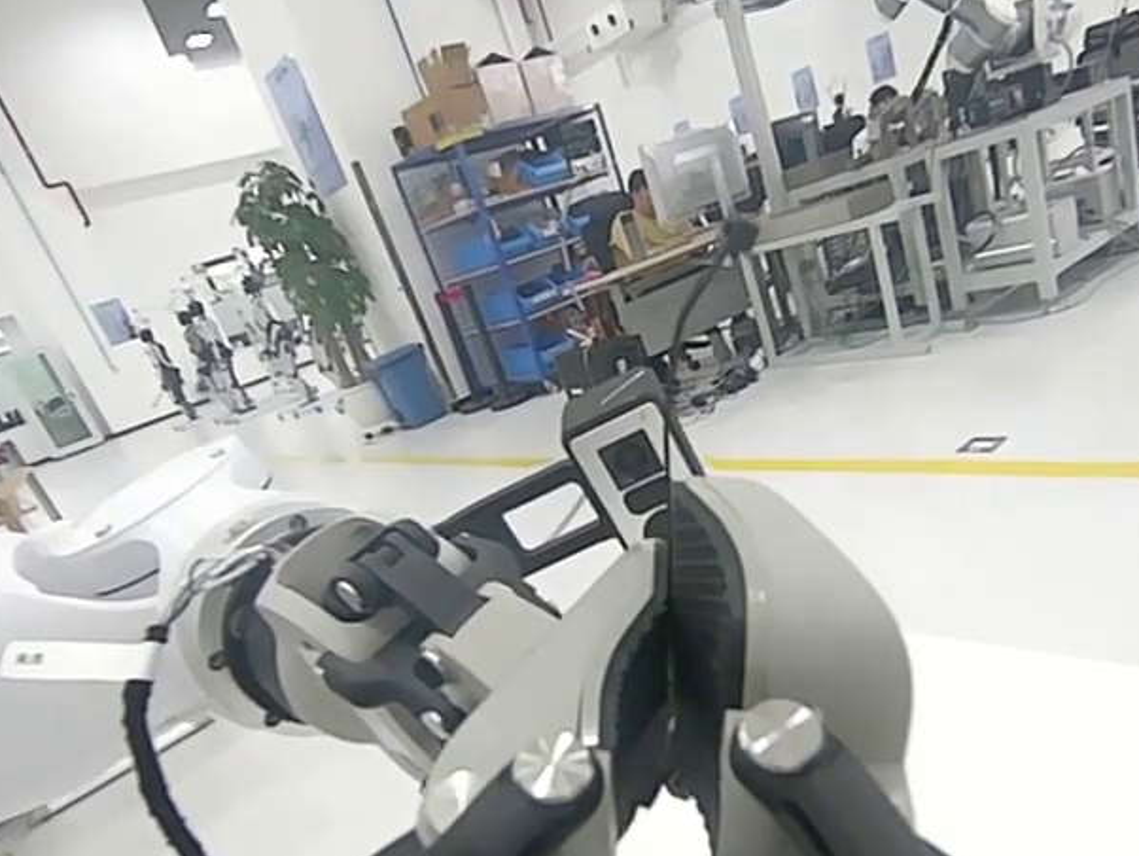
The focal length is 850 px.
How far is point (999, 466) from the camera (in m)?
2.494
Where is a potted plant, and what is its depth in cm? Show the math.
Position in the image: (284, 220)
Edge pixels: (251, 168), (370, 360)
Span in the image = √((370 - 251)² + (360 - 168)²) = 226 px
True span ≈ 129.7 cm
Depth = focal length · true span / span in the image = 850 · 129.7 / 226 = 487.8 cm
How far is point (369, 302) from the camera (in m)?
5.083
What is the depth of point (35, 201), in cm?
591.3
